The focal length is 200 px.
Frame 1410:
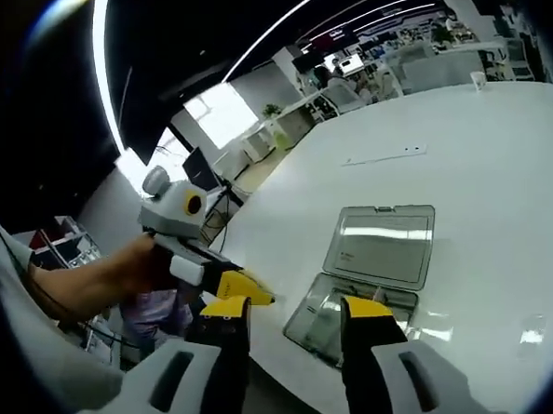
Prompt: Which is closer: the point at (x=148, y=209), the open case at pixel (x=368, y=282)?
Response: point at (x=148, y=209)

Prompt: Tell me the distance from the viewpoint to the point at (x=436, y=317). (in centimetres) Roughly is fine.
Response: 16

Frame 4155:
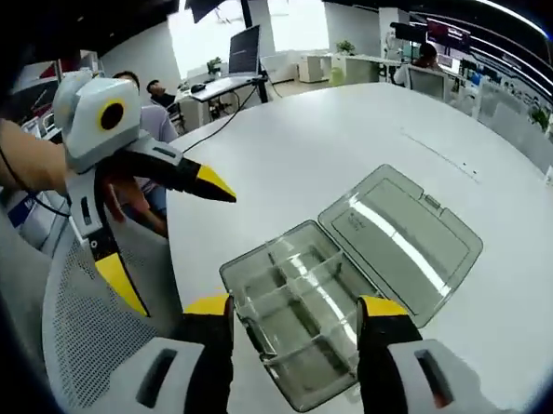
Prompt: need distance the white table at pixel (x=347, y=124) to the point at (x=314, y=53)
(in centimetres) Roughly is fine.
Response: 474

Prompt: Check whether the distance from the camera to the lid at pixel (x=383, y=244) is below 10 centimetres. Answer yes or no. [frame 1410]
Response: No

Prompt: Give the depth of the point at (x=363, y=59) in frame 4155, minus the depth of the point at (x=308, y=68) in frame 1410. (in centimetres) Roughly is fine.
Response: -55

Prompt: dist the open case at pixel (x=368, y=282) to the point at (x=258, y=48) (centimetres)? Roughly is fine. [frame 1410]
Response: 563

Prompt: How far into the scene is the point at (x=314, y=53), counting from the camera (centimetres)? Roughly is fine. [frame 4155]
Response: 361

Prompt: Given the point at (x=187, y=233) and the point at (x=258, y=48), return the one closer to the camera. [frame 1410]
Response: point at (x=187, y=233)

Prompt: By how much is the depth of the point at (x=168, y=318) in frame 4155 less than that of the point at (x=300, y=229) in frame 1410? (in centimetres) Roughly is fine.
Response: 29

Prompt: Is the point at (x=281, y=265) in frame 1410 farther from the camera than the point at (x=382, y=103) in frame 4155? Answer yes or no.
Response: No

